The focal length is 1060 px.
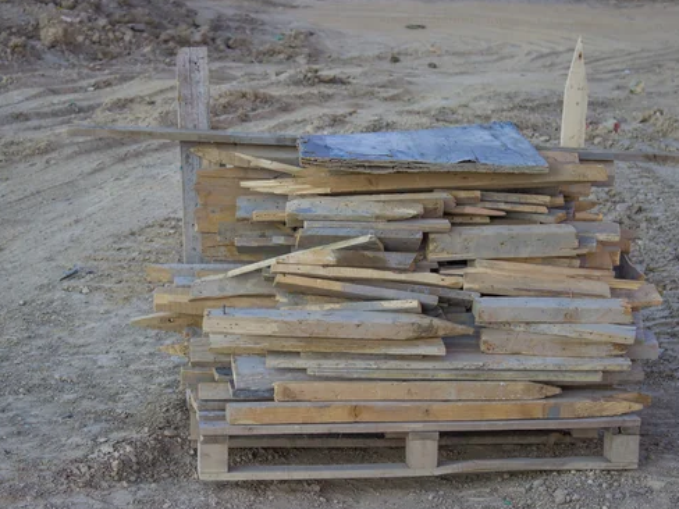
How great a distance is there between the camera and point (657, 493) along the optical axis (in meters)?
6.07

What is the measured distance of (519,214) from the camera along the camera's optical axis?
20.6 feet

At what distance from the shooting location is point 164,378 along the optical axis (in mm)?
7853

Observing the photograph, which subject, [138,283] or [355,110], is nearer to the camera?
[138,283]

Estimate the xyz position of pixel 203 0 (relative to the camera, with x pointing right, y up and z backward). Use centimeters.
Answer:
(-295, 553, -2307)

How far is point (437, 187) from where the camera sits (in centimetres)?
618

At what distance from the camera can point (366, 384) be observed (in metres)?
5.92

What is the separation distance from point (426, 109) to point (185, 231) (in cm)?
874

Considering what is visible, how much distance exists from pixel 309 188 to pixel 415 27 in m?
16.2

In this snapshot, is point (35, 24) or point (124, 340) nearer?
point (124, 340)

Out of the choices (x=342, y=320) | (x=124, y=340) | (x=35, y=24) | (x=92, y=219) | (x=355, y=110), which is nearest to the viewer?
(x=342, y=320)

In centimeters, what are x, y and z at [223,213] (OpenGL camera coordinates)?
(-72, 25, -658)

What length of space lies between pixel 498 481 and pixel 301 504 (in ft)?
3.96

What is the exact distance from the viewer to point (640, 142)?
13691 mm

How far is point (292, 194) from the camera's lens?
20.5ft

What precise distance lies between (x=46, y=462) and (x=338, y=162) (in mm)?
2571

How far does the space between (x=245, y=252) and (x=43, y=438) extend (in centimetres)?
181

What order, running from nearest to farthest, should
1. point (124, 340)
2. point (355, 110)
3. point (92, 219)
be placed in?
point (124, 340) → point (92, 219) → point (355, 110)

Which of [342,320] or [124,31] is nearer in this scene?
[342,320]

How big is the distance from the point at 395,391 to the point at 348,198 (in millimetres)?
1142

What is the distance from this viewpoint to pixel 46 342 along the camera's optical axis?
863 cm

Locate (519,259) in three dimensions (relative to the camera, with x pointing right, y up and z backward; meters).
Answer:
(1.04, -0.03, -6.15)

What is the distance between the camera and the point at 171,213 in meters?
11.5
